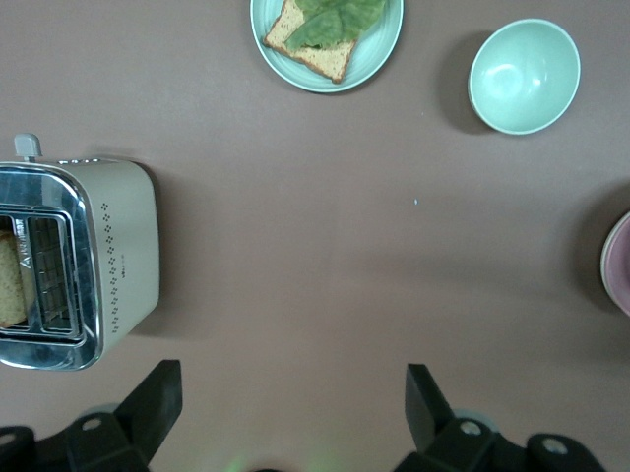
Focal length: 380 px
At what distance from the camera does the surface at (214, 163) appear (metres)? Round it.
~0.57 metres
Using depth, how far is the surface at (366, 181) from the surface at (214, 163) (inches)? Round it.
~9 inches
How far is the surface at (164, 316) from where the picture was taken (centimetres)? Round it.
~63 centimetres
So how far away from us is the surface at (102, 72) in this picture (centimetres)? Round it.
~55 centimetres
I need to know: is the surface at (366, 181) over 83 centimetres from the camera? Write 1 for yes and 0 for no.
0
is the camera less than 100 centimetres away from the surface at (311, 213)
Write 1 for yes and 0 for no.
1
